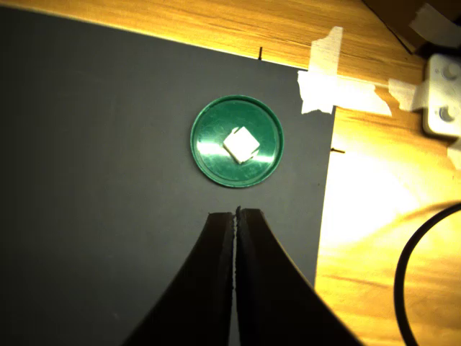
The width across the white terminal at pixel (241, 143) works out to 2.0 cm.
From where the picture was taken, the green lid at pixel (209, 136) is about 31.7 cm away.
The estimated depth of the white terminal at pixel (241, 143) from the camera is 31.3 cm.
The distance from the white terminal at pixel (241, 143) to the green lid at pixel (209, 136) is 2.4 cm.
